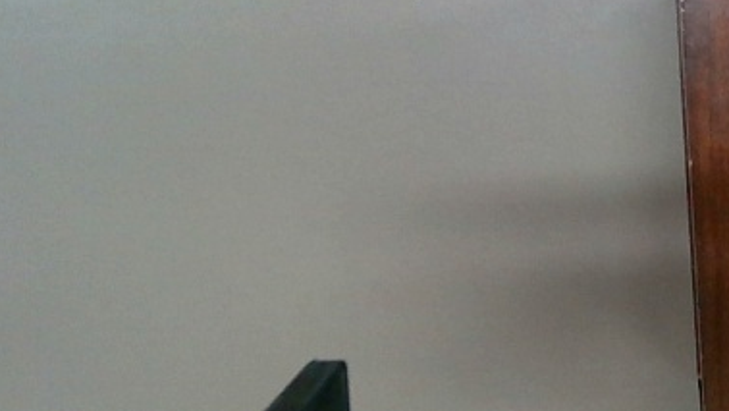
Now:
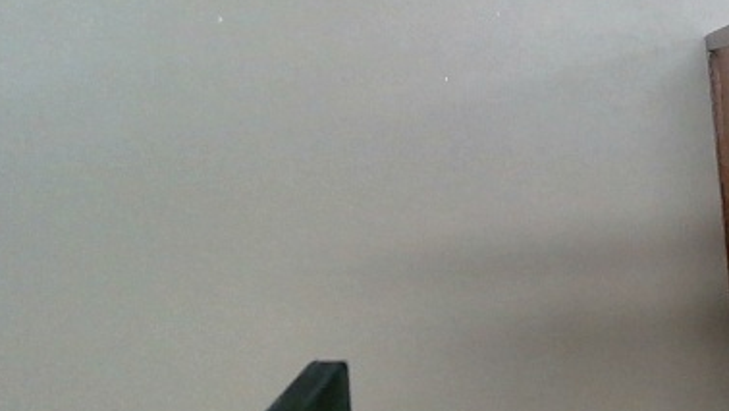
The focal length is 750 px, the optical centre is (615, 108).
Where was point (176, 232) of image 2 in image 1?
[163, 137]
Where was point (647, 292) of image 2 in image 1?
[608, 212]
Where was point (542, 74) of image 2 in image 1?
out of view
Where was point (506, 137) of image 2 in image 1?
[475, 56]
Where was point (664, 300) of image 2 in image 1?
[624, 220]
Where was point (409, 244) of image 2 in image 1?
[382, 156]
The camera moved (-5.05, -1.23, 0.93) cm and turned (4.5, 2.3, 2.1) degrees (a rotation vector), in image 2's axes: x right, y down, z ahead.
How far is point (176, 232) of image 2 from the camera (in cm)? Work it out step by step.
In image 1: (163, 137)
Lens distortion: small
Corrected for the turn = (163, 137) rotated by (-4.5, -2.3, -2.1) degrees = (120, 216)
Disparity in x = 120 - 176 = -56 px
Pixels from centre = 120 - 615 = -495 px
Depth = (focal length * move right - pixels from centre * move ahead) / disparity = (750 * (-5.05) - (-495) * 0.93) / (-56) = (-3787.5 - (-460.35)) / (-56) = -3327.15 / (-56) = 59.4 cm
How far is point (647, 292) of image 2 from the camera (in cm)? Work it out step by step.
In image 1: (608, 212)
Lens distortion: small
Corrected for the turn = (608, 212) rotated by (-4.5, -2.3, -2.1) degrees = (583, 274)
Disparity in x = 583 - 647 = -64 px
Pixels from centre = 583 - 615 = -32 px
Depth = (focal length * move right - pixels from centre * move ahead) / disparity = (750 * (-5.05) - (-32) * 0.93) / (-64) = (-3787.5 - (-29.76)) / (-64) = -3757.74 / (-64) = 58.7 cm
